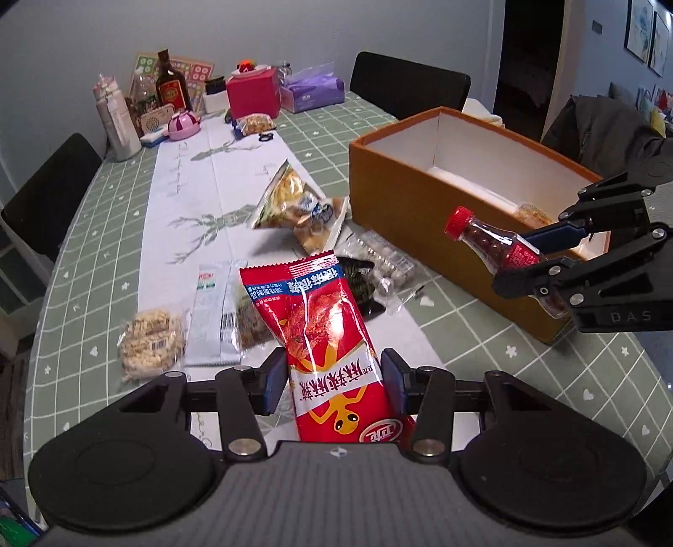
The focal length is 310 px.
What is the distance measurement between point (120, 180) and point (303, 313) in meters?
0.69

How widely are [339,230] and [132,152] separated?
2.185ft

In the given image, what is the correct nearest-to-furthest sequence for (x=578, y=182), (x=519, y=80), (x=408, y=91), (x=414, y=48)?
(x=578, y=182)
(x=408, y=91)
(x=414, y=48)
(x=519, y=80)

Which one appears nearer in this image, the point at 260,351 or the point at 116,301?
the point at 260,351

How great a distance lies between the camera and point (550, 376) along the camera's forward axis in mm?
251

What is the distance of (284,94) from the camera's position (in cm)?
70.8

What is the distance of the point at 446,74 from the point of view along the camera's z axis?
0.60 meters

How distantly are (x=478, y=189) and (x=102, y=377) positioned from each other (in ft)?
1.93

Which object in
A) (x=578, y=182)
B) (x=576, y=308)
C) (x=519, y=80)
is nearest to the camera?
(x=576, y=308)

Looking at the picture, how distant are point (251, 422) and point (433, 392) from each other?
0.05 meters

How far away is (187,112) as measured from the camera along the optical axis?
65.5cm

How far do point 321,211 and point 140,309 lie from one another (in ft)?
0.84

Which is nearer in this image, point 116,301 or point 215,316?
point 215,316

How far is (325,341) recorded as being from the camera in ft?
0.50

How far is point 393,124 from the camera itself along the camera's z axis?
0.36 metres

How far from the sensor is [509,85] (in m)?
2.53

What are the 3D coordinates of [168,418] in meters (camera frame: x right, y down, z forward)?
(-0.044, 0.036, 0.068)

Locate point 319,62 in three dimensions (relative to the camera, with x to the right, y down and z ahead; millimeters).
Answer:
(-60, -742, 882)

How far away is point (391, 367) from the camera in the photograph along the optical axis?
129mm

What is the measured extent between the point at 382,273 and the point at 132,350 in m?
0.28

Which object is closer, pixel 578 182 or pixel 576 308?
pixel 576 308

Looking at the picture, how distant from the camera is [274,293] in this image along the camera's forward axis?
16.6 cm

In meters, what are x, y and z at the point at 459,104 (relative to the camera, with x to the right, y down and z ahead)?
(0.279, -0.402, 0.596)
